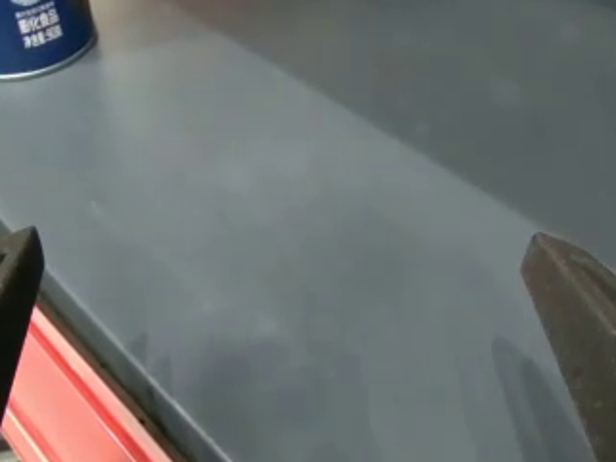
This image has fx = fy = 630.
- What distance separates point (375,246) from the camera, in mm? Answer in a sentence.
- The depth is 178 mm.
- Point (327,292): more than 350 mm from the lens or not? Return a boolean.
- false
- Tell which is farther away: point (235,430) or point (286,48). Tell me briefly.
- Probably point (286,48).
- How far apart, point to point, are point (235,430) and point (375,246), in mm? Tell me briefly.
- About 68 mm apart.
